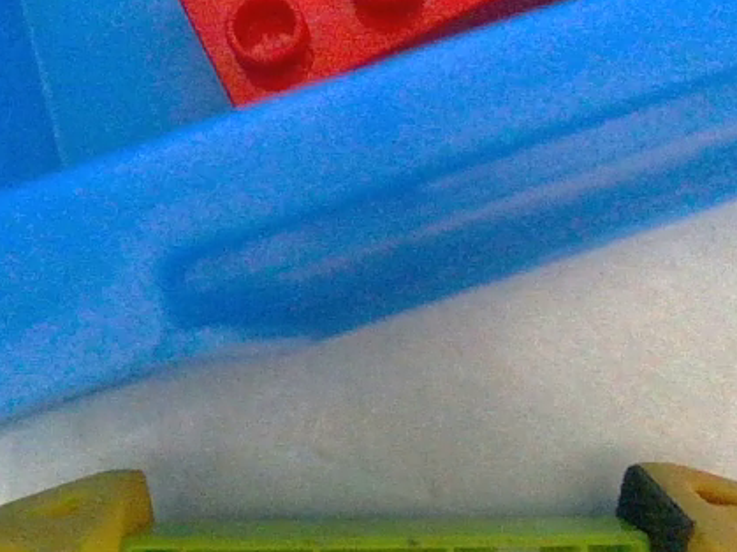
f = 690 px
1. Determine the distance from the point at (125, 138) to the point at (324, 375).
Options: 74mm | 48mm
48mm
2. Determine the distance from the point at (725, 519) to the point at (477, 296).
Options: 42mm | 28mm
42mm
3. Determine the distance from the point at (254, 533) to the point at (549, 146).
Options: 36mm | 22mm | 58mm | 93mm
58mm
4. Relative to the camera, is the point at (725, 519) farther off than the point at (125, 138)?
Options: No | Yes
No
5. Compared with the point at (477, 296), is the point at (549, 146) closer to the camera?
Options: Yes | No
Yes
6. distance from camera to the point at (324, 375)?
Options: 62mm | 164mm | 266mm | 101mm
101mm
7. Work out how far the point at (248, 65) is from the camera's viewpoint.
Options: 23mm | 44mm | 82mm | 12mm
82mm
